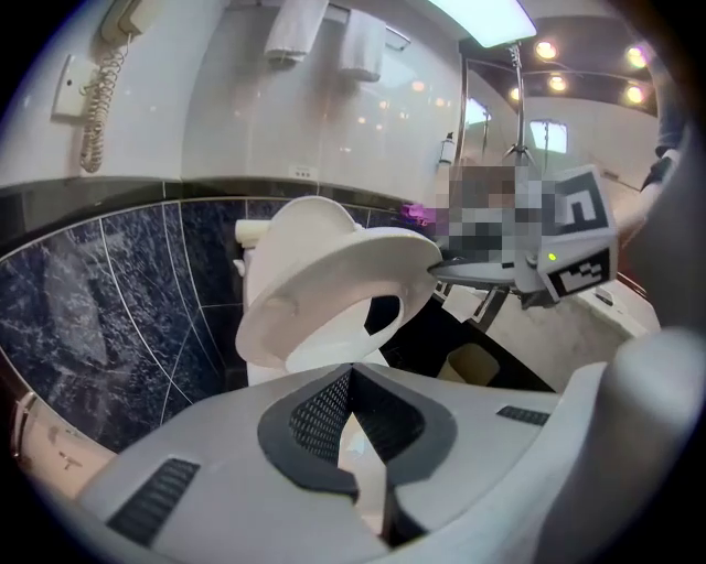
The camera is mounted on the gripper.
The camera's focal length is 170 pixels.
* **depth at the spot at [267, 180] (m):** 0.461
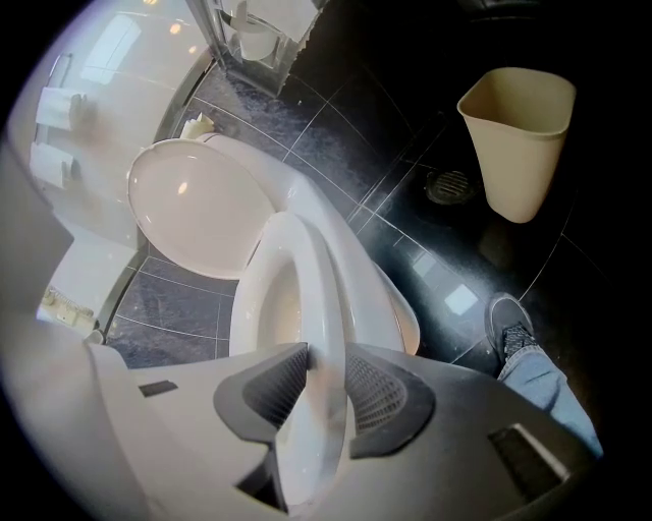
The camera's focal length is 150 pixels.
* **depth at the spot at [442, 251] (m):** 0.411
